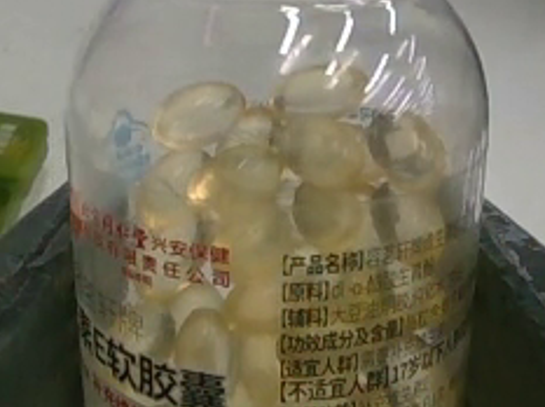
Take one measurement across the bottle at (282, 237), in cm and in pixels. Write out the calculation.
Real size ≈ 4.7 cm
Endpoints: (76, 237), (475, 237)
Size in the image = 475 − 76 = 399 px
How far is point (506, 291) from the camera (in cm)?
10.0
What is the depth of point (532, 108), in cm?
41.3
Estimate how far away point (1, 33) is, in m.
0.416
